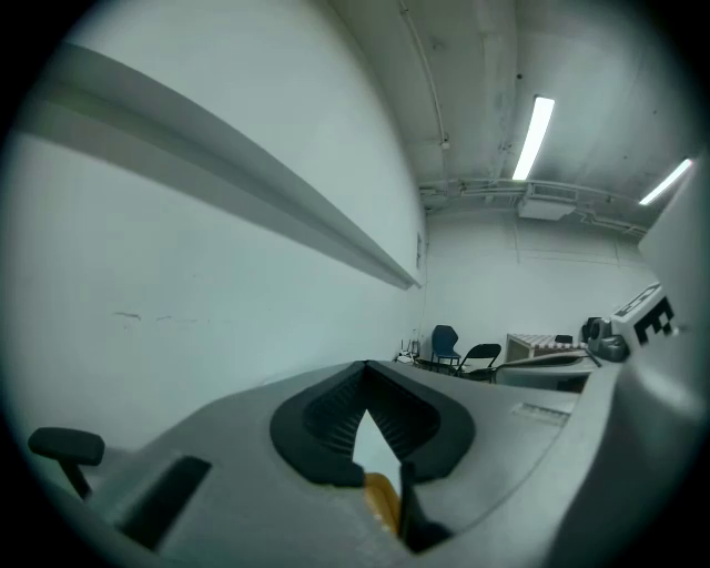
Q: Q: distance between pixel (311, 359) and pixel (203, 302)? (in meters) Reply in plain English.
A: The estimated distance from pixel (203, 302) to pixel (311, 359) is 0.6m.
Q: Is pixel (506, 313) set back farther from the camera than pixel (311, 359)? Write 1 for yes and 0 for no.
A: 1
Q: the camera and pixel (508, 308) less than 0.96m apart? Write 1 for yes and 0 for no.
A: 0
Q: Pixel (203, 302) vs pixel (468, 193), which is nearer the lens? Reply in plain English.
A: For pixel (203, 302) versus pixel (468, 193), closer to the camera is pixel (203, 302).
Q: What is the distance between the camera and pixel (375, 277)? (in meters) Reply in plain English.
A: Along the camera's viewing axis, pixel (375, 277) is 1.5m out.
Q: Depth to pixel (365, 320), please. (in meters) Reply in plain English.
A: Pixel (365, 320) has a depth from the camera of 1.3m.
